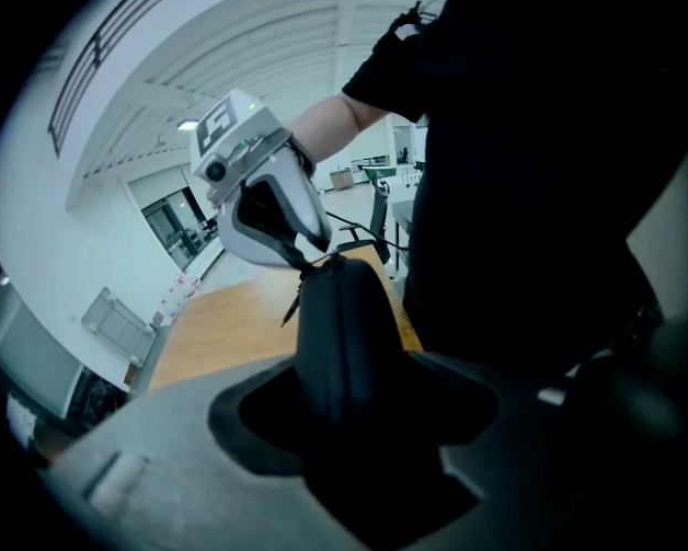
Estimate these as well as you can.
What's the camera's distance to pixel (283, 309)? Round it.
Looks like 19 in.

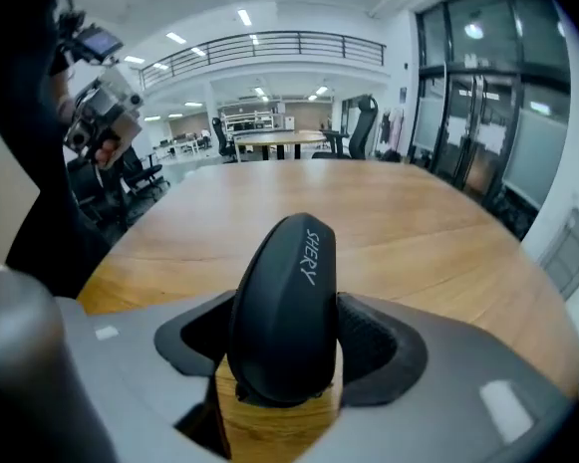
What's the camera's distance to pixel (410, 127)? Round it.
Looks like 104 in.

